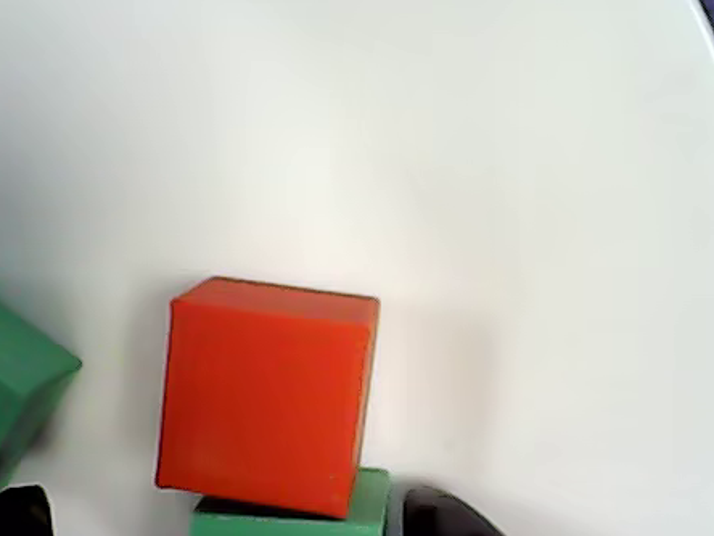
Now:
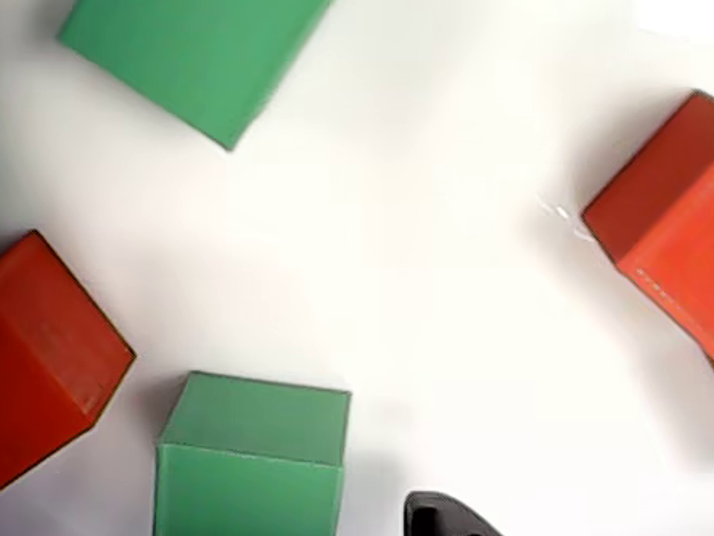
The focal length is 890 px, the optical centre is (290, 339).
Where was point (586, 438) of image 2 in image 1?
out of view
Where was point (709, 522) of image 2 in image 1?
out of view
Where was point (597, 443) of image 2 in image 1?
out of view
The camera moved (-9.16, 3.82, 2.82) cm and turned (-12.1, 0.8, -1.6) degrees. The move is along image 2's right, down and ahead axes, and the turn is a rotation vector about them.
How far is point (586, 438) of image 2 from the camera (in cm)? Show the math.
Same point in image 1: out of view, so can't triangulate
Depth: about 11.5 cm
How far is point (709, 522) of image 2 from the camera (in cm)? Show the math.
Same point in image 1: out of view, so can't triangulate
Depth: about 11.8 cm
